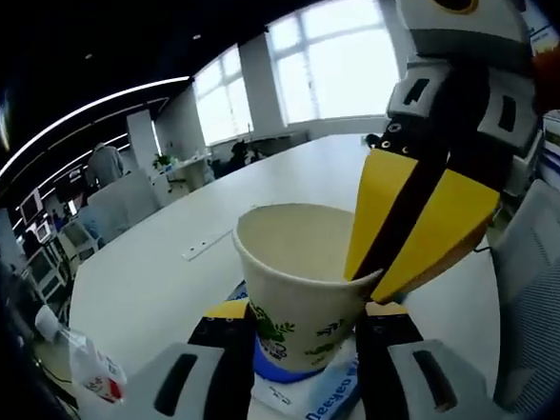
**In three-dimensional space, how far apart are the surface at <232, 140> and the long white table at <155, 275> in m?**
2.71

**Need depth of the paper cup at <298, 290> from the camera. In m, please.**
0.06

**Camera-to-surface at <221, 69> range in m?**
3.04

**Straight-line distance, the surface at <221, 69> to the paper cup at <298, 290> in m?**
4.18

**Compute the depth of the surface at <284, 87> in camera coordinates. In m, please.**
2.55

